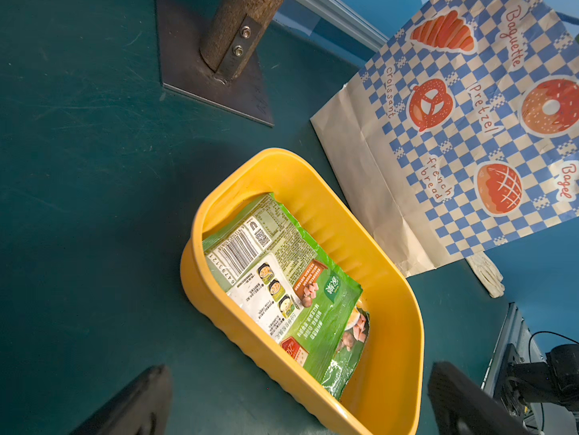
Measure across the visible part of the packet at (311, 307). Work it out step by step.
True size ≈ 17.7 cm
Edge pixels: (229, 222), (359, 358)
Size in the image = √((359 − 229)² + (358 − 222)²) = 188 px
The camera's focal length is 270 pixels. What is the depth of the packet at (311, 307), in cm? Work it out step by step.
Distance = focal length × true size / size in the image = 270 × 17.7 / 188 = 25.4 cm
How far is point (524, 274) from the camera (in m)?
0.650
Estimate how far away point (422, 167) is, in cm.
31.9
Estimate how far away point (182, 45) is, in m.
0.296
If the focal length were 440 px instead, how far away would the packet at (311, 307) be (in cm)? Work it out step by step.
Distance = focal length × true size / size in the image = 440 × 17.7 / 188 = 41.4 cm
